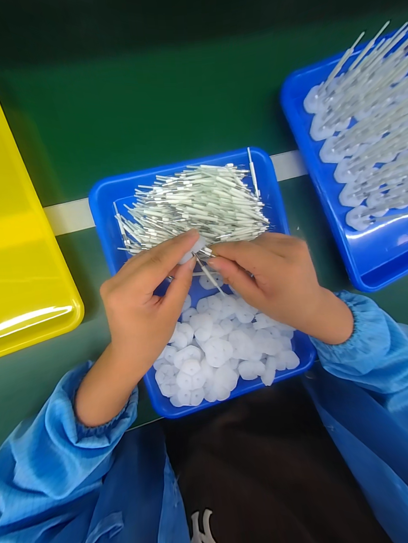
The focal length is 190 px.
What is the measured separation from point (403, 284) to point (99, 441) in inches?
23.44

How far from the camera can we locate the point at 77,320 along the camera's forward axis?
23.5 centimetres

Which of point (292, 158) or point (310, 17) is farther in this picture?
point (310, 17)

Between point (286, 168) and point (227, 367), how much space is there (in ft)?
1.015

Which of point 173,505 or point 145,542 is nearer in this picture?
point 145,542

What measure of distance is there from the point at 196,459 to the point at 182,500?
0.045m

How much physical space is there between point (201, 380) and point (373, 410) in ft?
0.713

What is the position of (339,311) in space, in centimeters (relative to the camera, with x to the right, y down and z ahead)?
(16.0, 4.7, 22.1)

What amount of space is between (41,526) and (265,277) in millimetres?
308

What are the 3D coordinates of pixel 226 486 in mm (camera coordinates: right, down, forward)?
(25, 241, 208)

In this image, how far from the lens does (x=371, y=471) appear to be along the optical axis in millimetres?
176

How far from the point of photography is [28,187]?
0.735 feet

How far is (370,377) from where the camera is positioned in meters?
0.232

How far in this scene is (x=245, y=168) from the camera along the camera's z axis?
26.2 centimetres

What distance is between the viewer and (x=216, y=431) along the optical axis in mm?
280

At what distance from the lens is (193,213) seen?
0.235 meters

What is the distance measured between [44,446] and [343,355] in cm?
33.5

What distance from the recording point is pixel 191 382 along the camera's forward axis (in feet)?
0.784

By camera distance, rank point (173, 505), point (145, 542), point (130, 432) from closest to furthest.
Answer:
point (145, 542) → point (173, 505) → point (130, 432)

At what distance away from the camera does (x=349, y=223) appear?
0.966ft

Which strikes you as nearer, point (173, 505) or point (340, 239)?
point (173, 505)

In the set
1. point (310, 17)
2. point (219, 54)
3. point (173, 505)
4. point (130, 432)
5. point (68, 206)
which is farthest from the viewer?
point (219, 54)

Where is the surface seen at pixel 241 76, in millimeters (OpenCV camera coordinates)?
(121, -636, 605)
